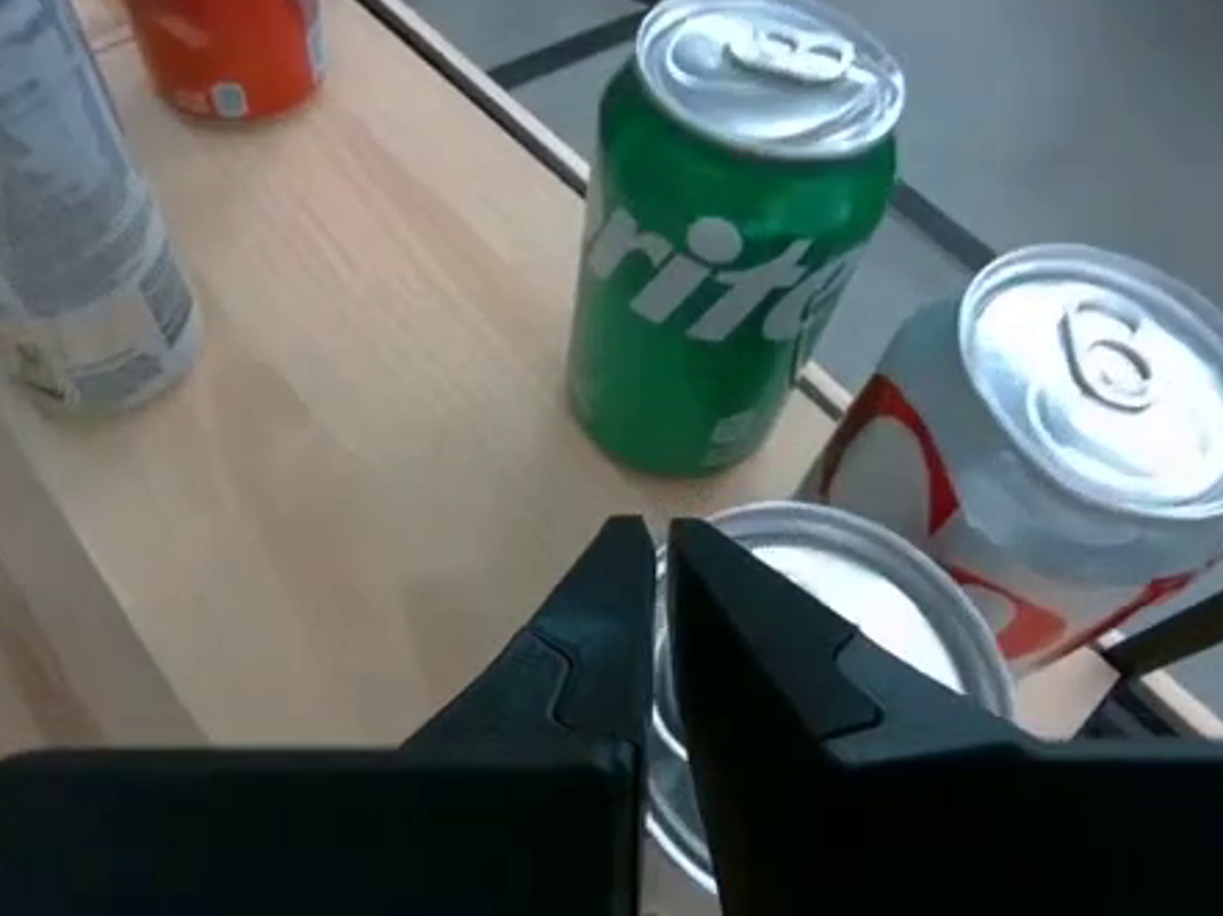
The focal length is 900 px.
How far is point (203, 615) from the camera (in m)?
0.23
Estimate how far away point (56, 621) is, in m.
0.27
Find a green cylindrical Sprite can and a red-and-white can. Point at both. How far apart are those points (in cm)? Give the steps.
Green cylindrical Sprite can: pixel (731, 247), depth ≈ 17.9 cm
Red-and-white can: pixel (1077, 444), depth ≈ 13.8 cm
Offset in the image plane ≈ 6.0 cm
Depth offset = 17.9 - 13.8 = 4.1 cm
Straight-line distance = √(offset in the image plane² + depth offset²) = √(6.0² + 4.1²) = 7.3 cm
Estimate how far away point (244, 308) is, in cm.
28.8
